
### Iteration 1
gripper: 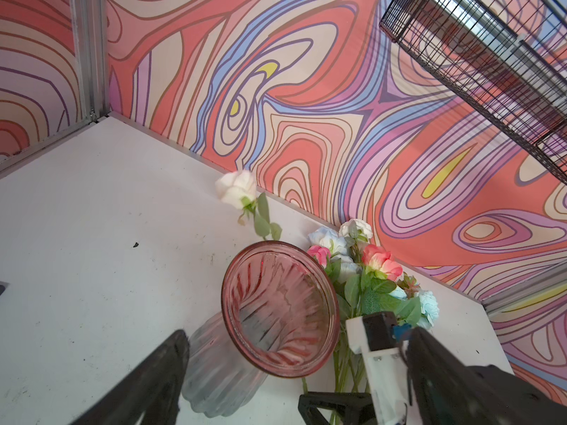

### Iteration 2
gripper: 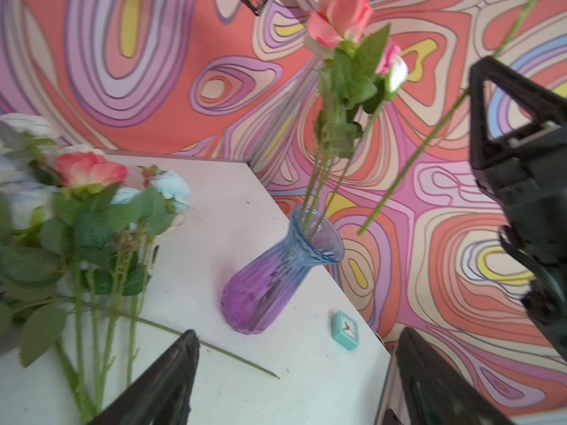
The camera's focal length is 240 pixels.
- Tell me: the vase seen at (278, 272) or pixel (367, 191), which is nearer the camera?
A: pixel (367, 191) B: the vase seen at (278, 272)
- B
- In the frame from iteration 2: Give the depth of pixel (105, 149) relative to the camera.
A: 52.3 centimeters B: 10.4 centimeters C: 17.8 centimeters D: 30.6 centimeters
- A
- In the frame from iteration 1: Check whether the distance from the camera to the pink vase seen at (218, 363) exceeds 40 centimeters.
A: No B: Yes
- A
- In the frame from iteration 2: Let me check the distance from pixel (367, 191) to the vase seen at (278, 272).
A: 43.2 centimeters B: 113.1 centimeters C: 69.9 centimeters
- A
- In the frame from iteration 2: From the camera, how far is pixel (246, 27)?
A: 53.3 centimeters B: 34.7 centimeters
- A
